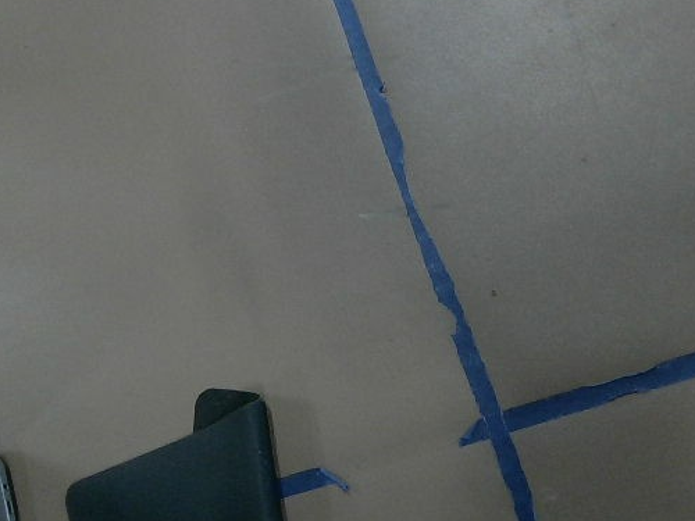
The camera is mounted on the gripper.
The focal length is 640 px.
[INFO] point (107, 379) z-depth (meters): 0.377
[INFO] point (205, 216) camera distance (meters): 0.368
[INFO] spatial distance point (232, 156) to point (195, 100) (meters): 0.045
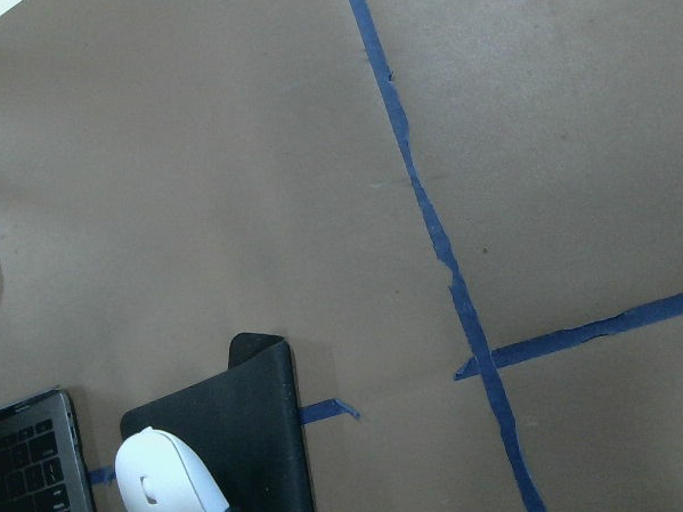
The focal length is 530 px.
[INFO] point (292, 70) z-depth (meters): 0.351
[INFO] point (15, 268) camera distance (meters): 0.425
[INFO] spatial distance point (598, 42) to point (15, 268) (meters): 0.445
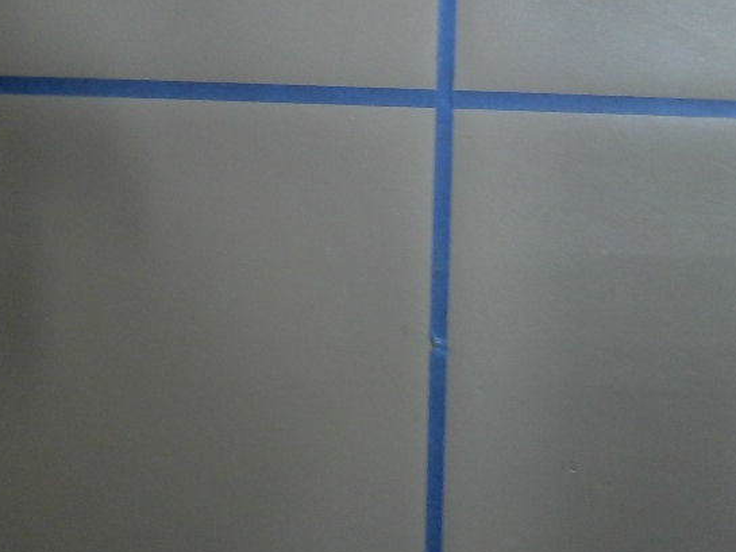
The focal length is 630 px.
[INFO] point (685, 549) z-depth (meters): 0.350
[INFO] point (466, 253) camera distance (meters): 0.345
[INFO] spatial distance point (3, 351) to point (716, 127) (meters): 0.411
